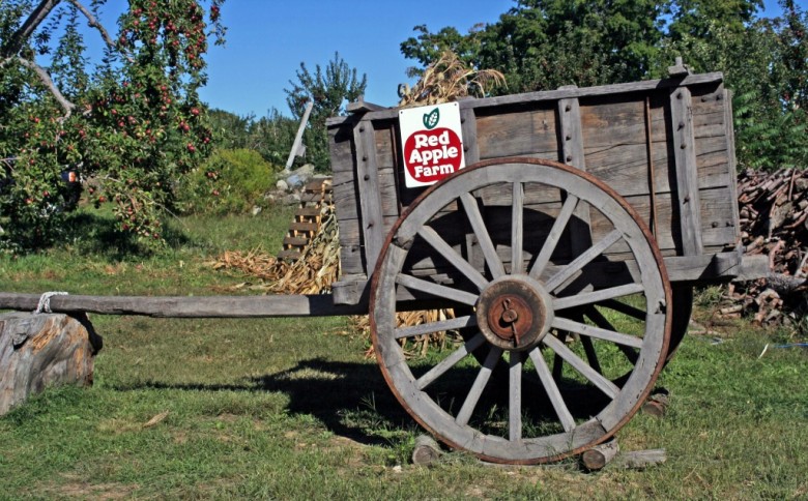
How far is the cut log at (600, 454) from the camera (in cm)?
453.1
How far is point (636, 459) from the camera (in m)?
4.645
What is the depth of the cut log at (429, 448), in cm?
477.7
